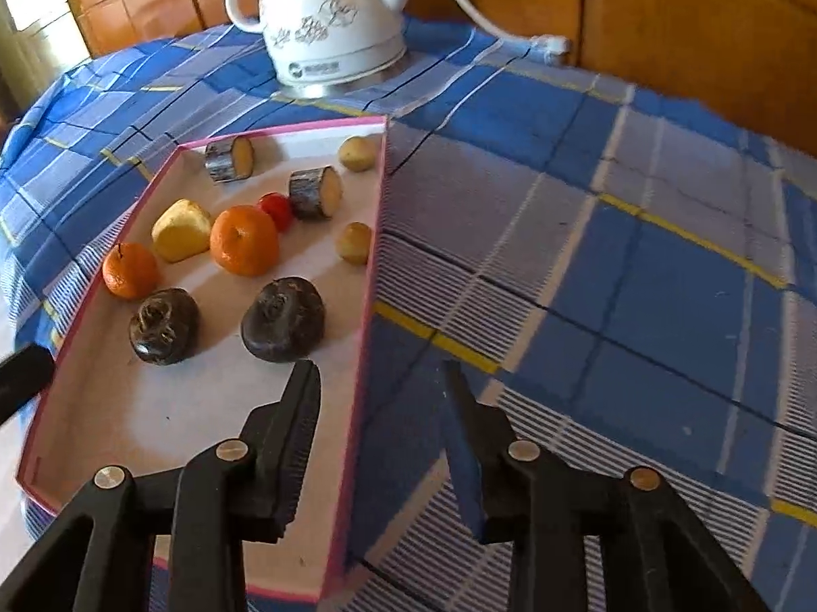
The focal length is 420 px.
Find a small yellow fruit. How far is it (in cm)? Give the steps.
Location: (353, 241)
Edge pixels: (349, 262), (359, 222)
Apparent size = sqrt((359 - 349)^2 + (262 - 222)^2) = 41 px
Actual size ≈ 2.4 cm
Distance from the camera = focal length * actual size / apparent size = 420 * 2.4 / 41 = 24.6 cm
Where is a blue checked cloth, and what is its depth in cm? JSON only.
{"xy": [661, 287], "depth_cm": 20.9}
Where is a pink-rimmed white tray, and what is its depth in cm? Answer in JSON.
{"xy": [109, 409], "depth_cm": 19.8}
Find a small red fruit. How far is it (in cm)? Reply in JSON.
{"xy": [275, 205], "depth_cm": 25.9}
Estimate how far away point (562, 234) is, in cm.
24.5
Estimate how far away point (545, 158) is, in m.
0.29
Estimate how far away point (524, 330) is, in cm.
20.6
